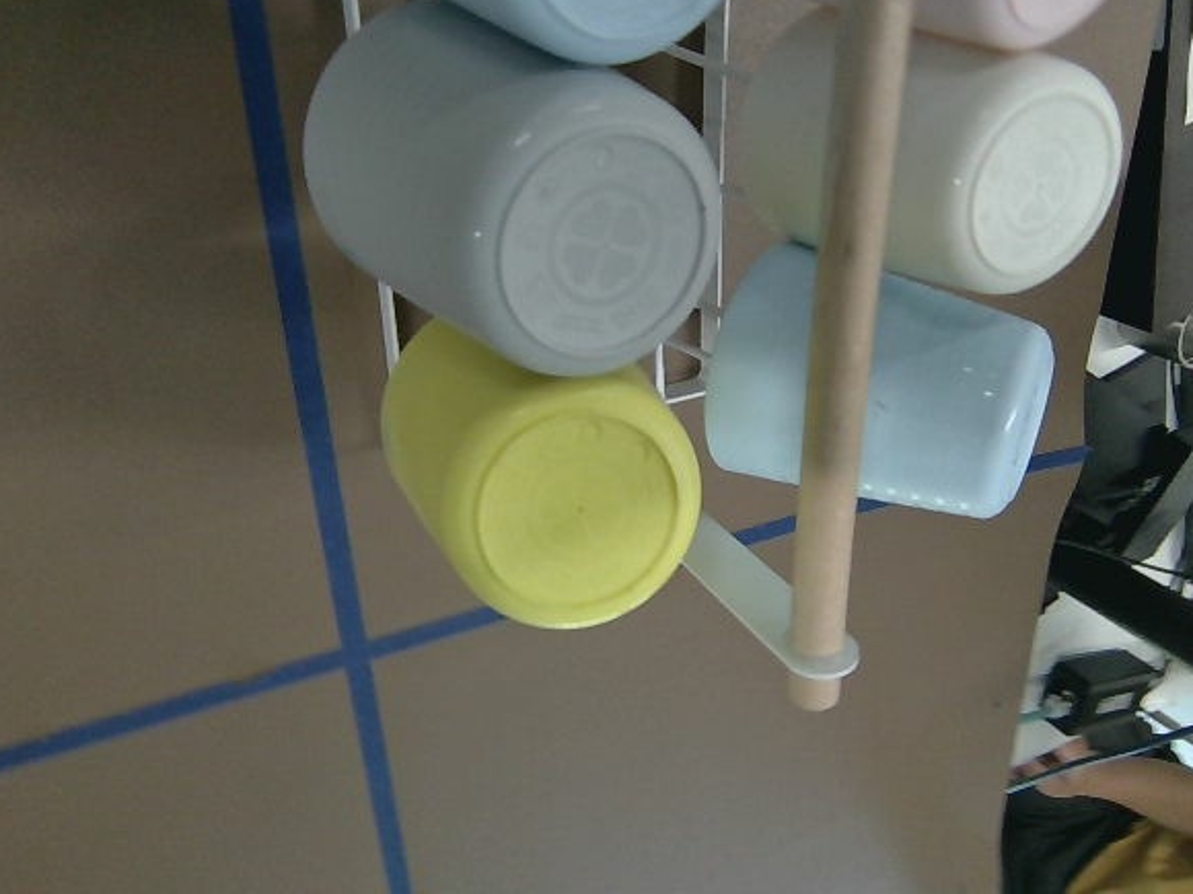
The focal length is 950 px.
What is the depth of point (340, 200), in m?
0.209
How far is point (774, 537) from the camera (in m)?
0.463
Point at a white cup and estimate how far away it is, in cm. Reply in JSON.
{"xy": [521, 190], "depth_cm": 16.8}
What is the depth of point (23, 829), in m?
0.346
